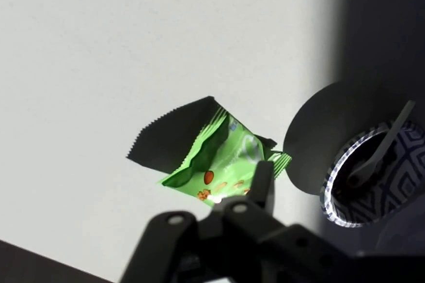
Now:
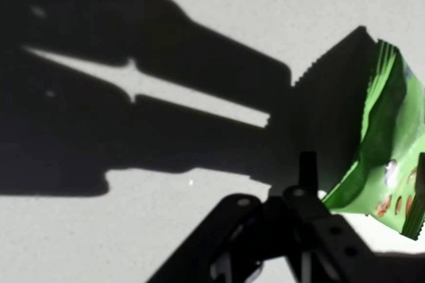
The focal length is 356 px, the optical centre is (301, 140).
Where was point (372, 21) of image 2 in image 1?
[219, 95]
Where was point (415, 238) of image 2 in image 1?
hidden
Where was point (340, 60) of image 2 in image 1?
[194, 111]
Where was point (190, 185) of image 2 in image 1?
[90, 152]
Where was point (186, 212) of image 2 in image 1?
[86, 164]
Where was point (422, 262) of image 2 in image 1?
on the gripper
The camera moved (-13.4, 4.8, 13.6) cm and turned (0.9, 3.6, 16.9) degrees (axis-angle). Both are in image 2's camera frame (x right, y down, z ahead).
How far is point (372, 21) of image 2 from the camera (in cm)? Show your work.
Same point in image 1: (219, 95)
Lens distortion: small
Without the rotation = (219, 95) rotated by (-0.9, -3.6, -16.9) degrees = (187, 129)
Disparity in x = 187 - 372 = -185 px
Pixels from centre = 187 - 301 = -114 px
Depth = (focal length * move right - pixels from centre * move ahead) / disparity = (356 * (-13.4) - (-114) * 13.6) / (-185) = (-4770.4 - (-1550.4)) / (-185) = -3220 / (-185) = 17.4 cm
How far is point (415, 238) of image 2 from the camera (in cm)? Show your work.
Same point in image 1: hidden, so can't triangulate
Estimated depth ~ 23.0 cm
